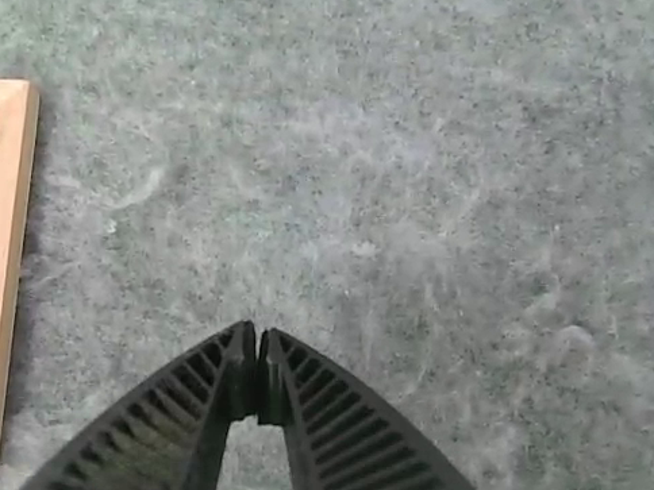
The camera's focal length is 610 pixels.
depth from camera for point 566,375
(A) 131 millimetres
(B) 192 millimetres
B
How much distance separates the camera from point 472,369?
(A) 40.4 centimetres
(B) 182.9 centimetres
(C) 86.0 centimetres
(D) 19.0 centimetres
D
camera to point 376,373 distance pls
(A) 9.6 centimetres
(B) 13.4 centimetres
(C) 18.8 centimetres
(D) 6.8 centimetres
C
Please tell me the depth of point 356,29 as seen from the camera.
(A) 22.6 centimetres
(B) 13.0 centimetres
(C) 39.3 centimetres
A
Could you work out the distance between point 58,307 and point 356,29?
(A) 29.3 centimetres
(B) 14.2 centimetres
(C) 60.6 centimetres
B
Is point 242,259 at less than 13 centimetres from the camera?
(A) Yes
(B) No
B
